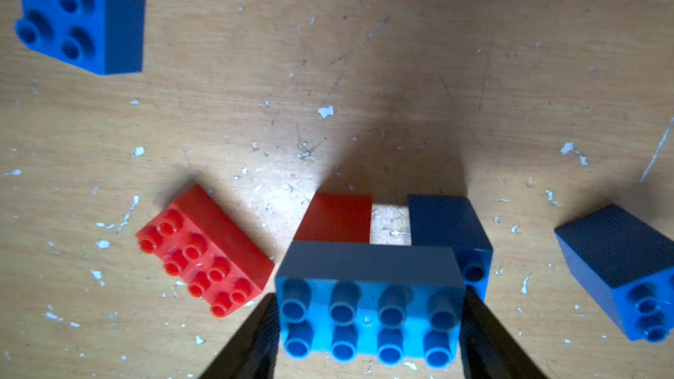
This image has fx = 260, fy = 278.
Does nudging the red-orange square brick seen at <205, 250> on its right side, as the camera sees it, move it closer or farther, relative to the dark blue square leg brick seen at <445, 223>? Farther
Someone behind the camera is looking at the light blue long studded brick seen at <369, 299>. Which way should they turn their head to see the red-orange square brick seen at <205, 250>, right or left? Left
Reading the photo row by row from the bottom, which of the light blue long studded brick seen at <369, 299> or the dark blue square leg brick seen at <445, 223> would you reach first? The light blue long studded brick
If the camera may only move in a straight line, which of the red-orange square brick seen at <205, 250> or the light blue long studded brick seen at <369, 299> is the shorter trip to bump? The light blue long studded brick
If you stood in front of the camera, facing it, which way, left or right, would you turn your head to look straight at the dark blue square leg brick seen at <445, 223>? Left
